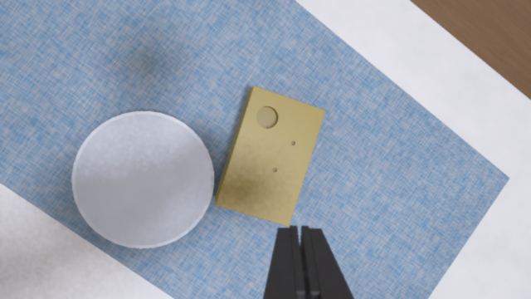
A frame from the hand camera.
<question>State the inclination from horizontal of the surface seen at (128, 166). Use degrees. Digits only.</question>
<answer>0</answer>
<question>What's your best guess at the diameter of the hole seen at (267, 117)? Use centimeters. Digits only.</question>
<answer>2.1</answer>
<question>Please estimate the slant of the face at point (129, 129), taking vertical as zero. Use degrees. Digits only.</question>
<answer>53</answer>
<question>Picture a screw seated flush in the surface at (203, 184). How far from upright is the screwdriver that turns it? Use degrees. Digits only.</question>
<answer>44</answer>
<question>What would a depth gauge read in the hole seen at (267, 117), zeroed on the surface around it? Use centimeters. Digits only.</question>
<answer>1.0</answer>
